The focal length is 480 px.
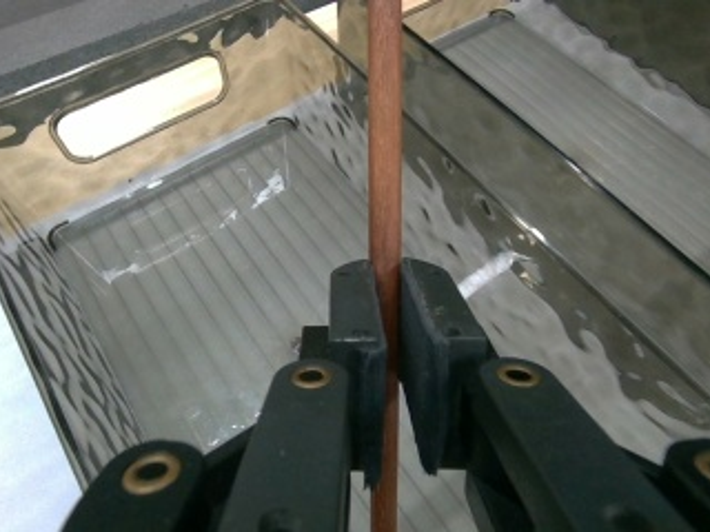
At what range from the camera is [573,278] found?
6.23 inches

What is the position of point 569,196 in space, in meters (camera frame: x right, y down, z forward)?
(0.083, -0.027, 0.188)

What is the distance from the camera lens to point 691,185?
0.274 metres

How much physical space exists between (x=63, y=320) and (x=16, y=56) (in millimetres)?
1493

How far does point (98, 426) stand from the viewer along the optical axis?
155 mm

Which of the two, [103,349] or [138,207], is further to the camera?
[138,207]

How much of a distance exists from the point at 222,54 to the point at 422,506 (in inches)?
8.80

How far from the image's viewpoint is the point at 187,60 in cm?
22.6

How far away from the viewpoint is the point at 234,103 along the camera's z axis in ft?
0.858

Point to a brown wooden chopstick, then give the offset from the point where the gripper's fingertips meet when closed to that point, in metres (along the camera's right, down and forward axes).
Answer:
(382,145), offset (-0.002, -0.030, -0.023)

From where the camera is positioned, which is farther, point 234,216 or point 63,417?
point 234,216

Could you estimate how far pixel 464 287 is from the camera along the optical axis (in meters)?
0.218

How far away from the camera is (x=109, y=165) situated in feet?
0.792

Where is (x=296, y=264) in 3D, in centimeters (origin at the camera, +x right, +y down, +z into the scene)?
(-2.9, -0.1, 23.9)

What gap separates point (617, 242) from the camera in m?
0.179

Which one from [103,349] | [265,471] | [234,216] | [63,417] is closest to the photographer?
[265,471]

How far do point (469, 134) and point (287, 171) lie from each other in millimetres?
103

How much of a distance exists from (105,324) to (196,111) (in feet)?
0.384
